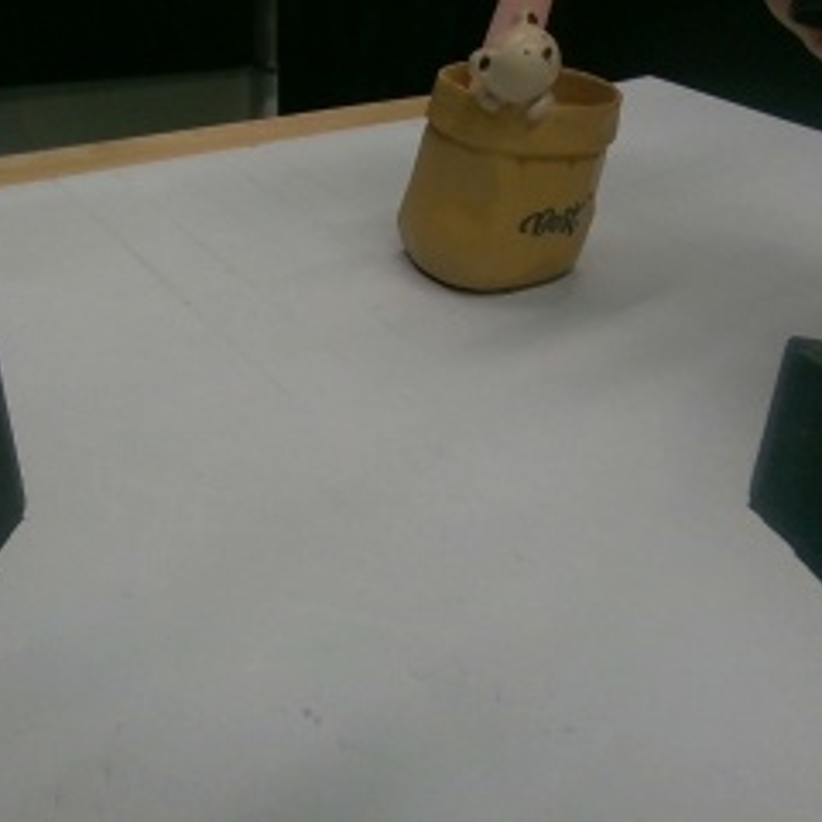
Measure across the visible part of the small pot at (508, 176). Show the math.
Real span ~ 7.5 cm
Edges: (418, 154), (593, 200)
Span in the image = sqrt((593 - 418)**2 + (200 - 154)**2) = 181 px
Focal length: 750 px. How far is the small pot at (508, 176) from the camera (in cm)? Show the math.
Distance = focal length * real span / span in the image = 750 * 7.5 / 181 = 31.1 cm
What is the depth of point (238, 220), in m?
0.362
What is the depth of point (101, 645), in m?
0.170
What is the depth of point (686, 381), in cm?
27.6
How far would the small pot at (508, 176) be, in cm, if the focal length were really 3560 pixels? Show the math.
Distance = focal length * real span / span in the image = 3560 * 7.5 / 181 = 147.5 cm
